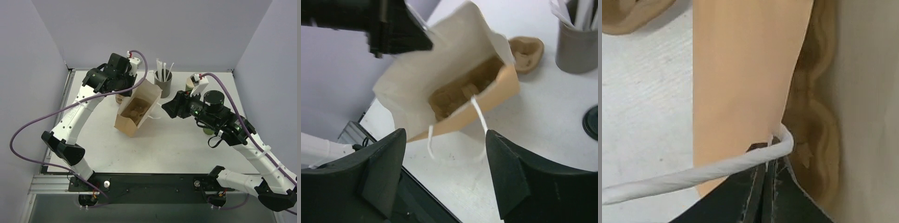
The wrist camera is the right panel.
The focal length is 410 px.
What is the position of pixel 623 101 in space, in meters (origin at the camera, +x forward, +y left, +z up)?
(0.449, 0.135, 0.011)

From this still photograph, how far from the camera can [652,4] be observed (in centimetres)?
37.8

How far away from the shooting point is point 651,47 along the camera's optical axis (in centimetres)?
43.8

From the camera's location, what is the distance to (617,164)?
460 millimetres

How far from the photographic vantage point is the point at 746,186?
10.3 centimetres

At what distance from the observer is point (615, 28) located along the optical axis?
0.38 metres

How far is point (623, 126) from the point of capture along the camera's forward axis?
453mm

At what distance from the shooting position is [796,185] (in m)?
0.10

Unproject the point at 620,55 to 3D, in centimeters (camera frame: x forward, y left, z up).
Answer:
(44.2, 13.6, 5.9)

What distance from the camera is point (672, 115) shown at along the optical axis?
44.8 cm

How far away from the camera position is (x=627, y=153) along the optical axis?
1.502 feet

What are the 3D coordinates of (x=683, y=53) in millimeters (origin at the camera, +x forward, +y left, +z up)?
(437, 69, 61)
